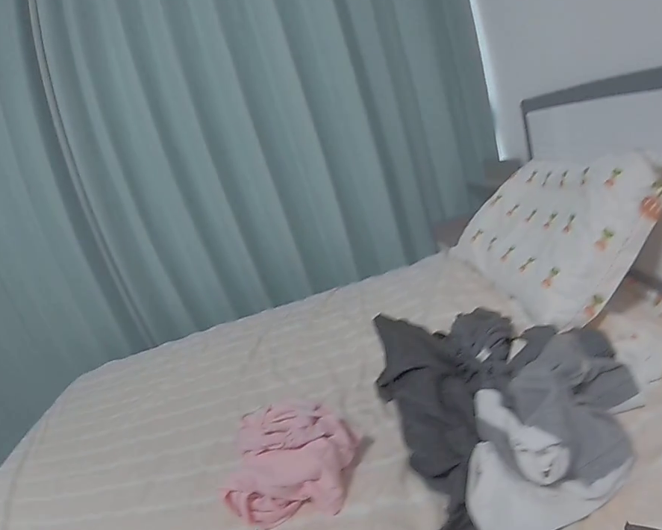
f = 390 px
pixel (294, 30) vs pixel (186, 268) farther:
pixel (186, 268)
pixel (125, 484) z-depth:
69 centimetres
pixel (460, 379) observed depth:
52 centimetres
pixel (383, 172) depth (from camera):
158 centimetres
depth diff pixel (273, 150) - pixel (339, 448):
105 centimetres
line length pixel (125, 484) to pixel (294, 30):
153 centimetres
spatial distance pixel (383, 172) to pixel (460, 379):
119 centimetres
